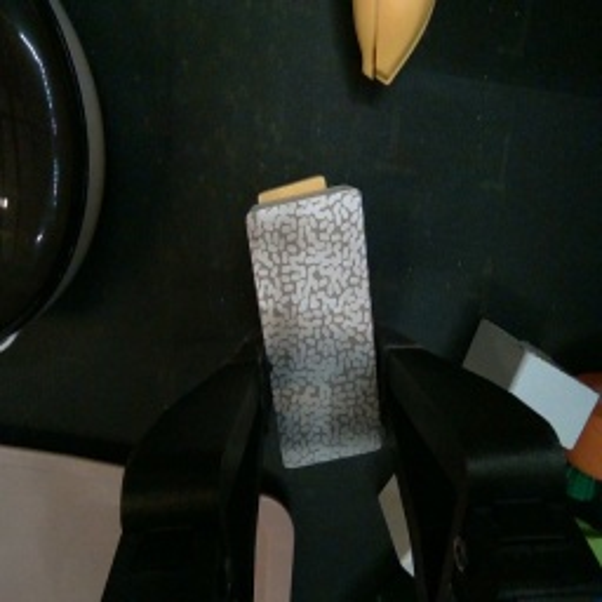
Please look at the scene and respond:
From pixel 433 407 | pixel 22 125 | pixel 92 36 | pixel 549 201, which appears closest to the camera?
pixel 433 407

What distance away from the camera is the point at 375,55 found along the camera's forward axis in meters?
0.147

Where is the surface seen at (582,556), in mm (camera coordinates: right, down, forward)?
(50, 34, 65)

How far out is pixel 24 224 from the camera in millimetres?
115

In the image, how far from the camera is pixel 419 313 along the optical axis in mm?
183

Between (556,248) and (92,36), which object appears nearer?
(92,36)

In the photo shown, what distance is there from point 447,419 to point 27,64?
0.137 meters

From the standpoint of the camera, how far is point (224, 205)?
166mm

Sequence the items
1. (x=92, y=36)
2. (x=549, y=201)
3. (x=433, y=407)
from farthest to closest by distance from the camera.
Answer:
(x=549, y=201)
(x=92, y=36)
(x=433, y=407)

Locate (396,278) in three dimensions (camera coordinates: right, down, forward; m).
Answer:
(0.045, -0.007, 0.179)

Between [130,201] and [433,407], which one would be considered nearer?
[433,407]

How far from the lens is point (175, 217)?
16.5 cm

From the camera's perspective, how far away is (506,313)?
18.7cm

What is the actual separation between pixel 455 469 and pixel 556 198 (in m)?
0.154

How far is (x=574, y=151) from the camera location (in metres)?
0.178

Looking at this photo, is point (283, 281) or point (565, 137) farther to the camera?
point (565, 137)

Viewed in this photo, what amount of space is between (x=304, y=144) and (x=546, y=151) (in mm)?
118

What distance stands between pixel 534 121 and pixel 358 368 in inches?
5.23

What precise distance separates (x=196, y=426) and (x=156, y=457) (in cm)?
1.1

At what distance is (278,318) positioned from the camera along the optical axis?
0.391 feet

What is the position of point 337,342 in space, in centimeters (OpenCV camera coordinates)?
(1.1, 1.1, 12.1)

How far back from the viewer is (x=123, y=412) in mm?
176

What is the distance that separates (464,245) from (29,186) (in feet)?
0.580
